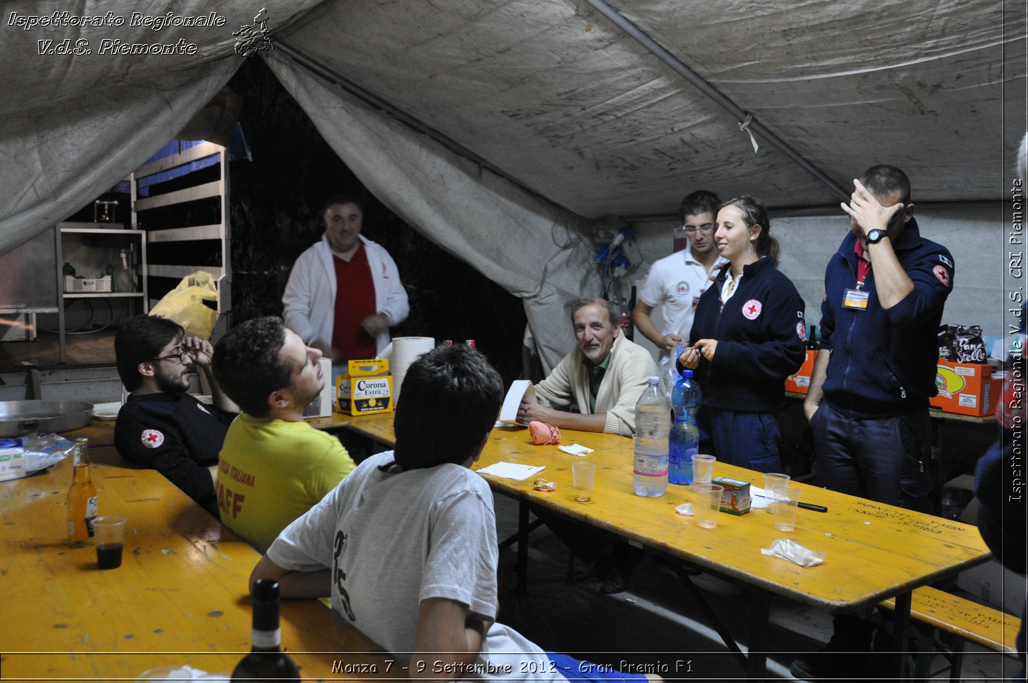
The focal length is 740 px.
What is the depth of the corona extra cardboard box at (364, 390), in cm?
382.6
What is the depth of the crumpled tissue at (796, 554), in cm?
187.7
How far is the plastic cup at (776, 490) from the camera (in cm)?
224.0
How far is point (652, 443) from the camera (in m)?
2.400
